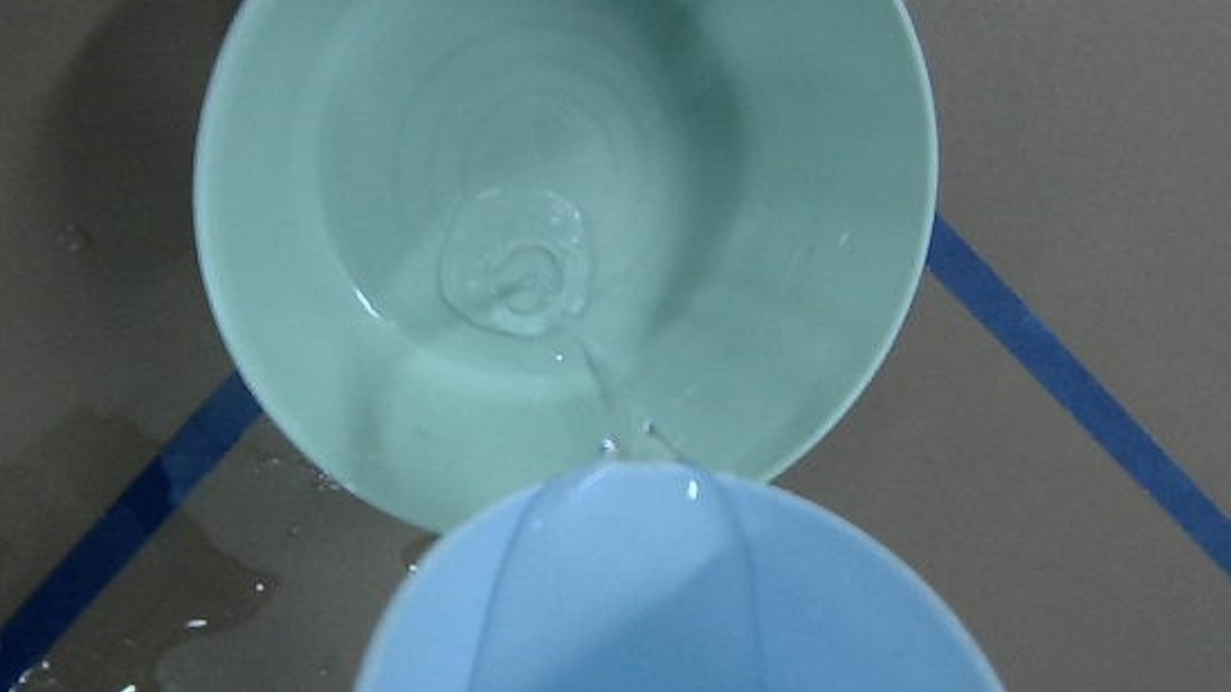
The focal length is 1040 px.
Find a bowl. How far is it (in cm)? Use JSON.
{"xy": [564, 167], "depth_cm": 20.3}
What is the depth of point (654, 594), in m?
0.150
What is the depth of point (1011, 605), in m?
0.254
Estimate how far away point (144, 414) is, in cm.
20.3
